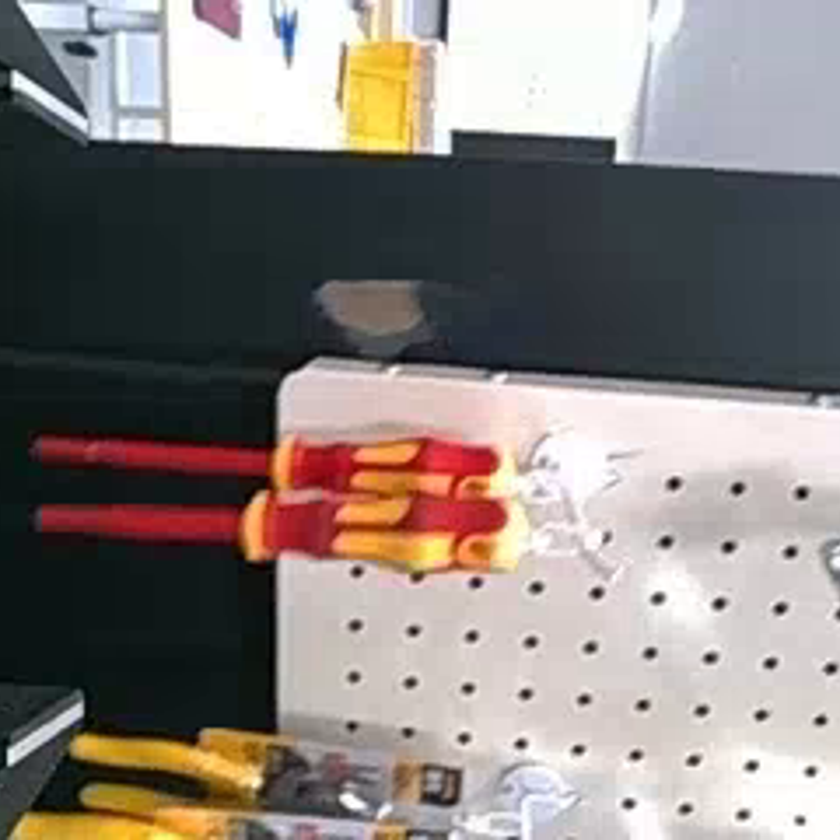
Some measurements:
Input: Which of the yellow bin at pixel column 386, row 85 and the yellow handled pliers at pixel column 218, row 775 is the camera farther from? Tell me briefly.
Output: The yellow bin, I'd say.
